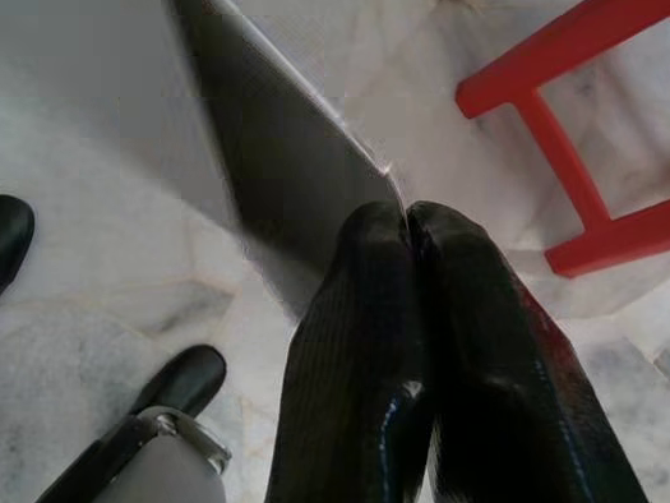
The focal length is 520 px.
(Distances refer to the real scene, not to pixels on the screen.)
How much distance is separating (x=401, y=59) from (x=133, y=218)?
0.47 m

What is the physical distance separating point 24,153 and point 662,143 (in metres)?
0.97

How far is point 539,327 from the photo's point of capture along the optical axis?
64 mm

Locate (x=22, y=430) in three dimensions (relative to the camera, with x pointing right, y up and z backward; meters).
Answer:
(-0.368, -0.211, -0.608)

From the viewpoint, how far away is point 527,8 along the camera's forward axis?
2.839 feet

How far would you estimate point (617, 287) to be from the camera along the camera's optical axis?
84.9 cm

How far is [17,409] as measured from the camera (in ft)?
2.00

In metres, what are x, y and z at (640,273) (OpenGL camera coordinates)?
(0.499, -0.036, -0.860)

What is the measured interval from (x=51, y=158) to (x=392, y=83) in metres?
0.49

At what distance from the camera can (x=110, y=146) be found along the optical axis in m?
0.67

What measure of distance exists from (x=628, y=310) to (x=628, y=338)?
0.04 m

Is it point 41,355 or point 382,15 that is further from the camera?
point 382,15

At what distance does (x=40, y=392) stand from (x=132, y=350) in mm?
113

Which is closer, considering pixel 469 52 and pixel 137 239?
pixel 137 239

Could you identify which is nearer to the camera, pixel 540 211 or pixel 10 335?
pixel 10 335

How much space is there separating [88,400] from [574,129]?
817 millimetres

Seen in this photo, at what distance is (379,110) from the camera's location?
30.92 inches

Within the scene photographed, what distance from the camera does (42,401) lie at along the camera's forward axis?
2.022 ft

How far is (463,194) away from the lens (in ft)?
2.66

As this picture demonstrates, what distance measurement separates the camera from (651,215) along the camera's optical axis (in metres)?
0.63

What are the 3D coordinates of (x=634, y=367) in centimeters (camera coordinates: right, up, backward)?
(47.7, -18.4, -84.1)
